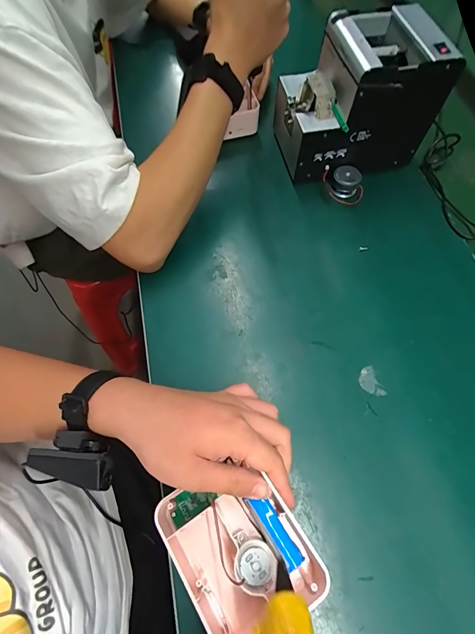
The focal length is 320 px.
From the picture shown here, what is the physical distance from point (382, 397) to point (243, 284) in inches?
8.13

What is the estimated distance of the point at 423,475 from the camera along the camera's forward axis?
1.044 feet

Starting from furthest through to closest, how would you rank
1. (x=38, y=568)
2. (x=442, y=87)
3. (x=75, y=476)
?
(x=442, y=87) → (x=38, y=568) → (x=75, y=476)

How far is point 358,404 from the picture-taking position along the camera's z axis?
1.146 ft

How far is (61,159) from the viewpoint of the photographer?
1.018 ft

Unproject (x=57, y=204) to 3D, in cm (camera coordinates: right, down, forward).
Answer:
(-18.7, -11.7, 33.6)

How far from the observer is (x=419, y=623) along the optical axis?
0.880 ft

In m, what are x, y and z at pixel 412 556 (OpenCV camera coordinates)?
(0.159, 0.219, 0.290)

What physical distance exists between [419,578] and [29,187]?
53.2 cm

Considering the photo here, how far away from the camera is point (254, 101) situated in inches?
19.44

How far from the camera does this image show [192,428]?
0.836 ft

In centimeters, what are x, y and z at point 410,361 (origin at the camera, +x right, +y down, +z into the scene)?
(19.5, 5.0, 36.3)

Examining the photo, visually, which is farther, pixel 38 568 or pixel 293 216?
pixel 293 216

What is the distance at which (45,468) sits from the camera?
10.42 inches

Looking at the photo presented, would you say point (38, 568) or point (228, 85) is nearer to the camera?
point (38, 568)

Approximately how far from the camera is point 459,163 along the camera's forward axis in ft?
1.723

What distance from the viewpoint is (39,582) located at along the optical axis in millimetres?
288

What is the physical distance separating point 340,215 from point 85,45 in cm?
43.3

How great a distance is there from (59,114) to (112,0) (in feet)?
1.389

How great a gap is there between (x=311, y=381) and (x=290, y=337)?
0.185ft

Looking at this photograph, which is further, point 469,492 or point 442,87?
point 442,87

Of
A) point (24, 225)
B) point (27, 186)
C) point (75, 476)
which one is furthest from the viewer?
point (24, 225)

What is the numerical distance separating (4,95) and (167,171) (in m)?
0.152
